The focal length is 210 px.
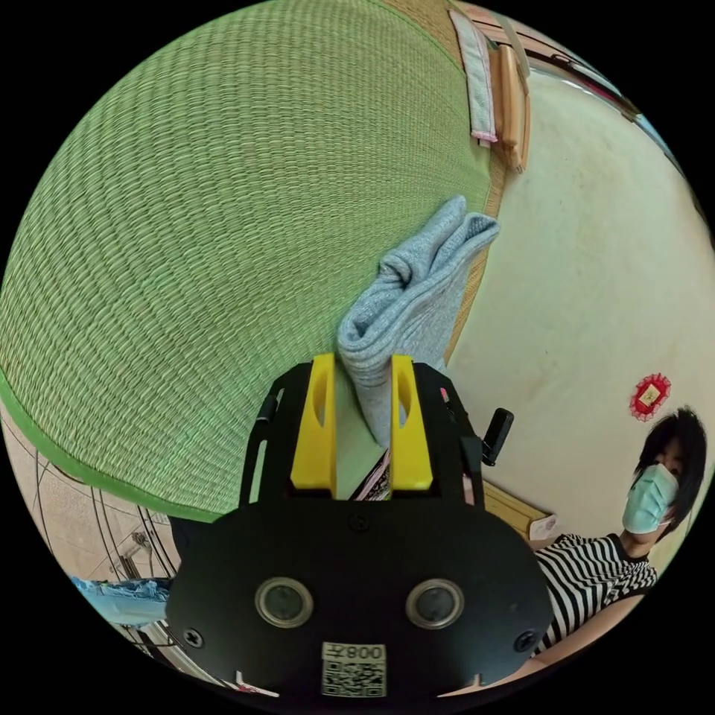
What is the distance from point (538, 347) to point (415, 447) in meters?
0.749

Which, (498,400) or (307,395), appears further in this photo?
(498,400)

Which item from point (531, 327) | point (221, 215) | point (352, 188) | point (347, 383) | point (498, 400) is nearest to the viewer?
point (221, 215)

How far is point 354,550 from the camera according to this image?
4.1cm

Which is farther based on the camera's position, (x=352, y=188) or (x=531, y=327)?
(x=531, y=327)

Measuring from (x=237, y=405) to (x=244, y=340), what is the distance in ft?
0.117

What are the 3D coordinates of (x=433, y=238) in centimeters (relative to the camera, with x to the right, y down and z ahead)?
(5.9, -10.3, 14.8)

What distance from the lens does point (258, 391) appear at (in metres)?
0.106

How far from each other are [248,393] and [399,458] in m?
0.081

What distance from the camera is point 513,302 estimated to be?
534mm

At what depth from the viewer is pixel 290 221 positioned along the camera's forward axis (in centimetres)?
7.4

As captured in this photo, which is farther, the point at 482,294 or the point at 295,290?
the point at 482,294

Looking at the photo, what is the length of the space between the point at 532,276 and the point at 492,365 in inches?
14.72

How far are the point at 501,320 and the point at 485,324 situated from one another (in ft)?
0.197

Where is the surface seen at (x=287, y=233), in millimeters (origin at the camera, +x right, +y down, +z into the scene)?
(-31, -56, 77)

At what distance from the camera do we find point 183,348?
62mm

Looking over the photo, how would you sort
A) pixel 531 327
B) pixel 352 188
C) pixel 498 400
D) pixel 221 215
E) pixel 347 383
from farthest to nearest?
1. pixel 498 400
2. pixel 531 327
3. pixel 347 383
4. pixel 352 188
5. pixel 221 215

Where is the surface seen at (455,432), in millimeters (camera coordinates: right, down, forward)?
(38, 27, 77)

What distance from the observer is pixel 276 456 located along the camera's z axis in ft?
0.228

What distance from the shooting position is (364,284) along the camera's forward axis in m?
0.146

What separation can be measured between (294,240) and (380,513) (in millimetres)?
107

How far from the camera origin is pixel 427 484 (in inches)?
2.42

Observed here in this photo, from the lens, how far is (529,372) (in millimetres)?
619
